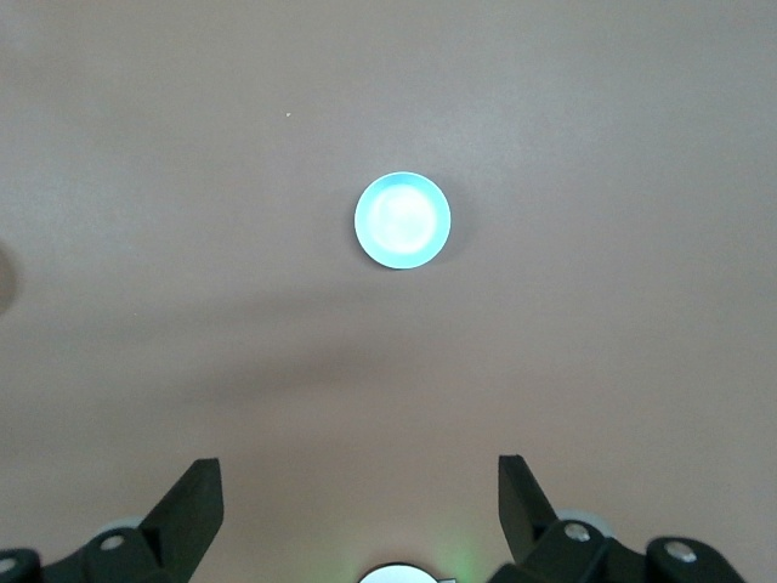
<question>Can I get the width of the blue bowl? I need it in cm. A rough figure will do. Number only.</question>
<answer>13</answer>
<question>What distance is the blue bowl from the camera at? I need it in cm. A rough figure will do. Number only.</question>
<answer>62</answer>
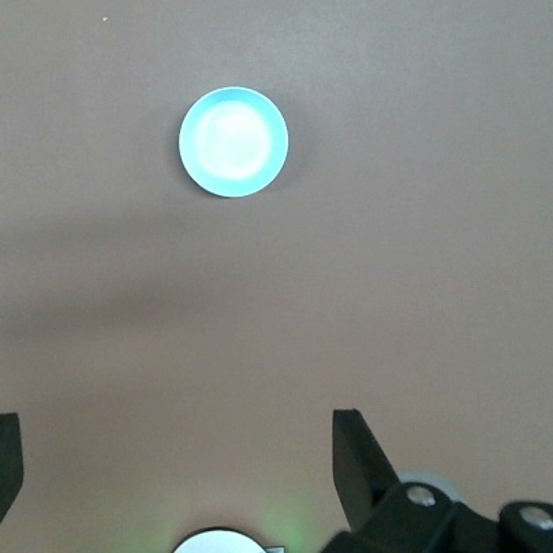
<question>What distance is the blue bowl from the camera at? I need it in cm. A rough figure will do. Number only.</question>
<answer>61</answer>
